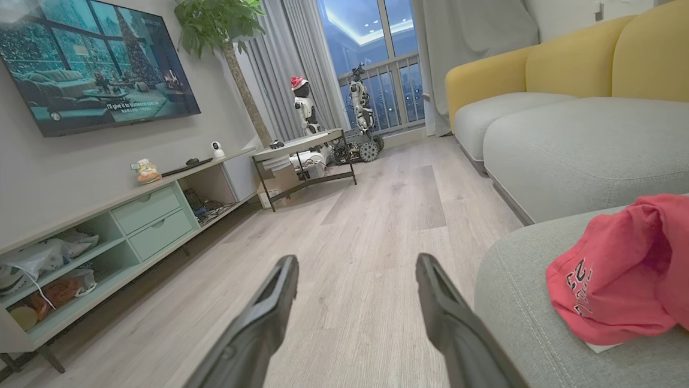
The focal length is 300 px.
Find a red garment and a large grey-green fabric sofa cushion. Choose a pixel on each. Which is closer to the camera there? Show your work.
Red garment: pixel (644, 277), depth ≈ 23.7 cm
Large grey-green fabric sofa cushion: pixel (583, 153), depth ≈ 73.2 cm
Compare the depths: 23.7 < 73.2
Closer to the camera: red garment
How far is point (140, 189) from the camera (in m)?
1.56
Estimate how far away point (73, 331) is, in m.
1.43
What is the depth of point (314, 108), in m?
3.38
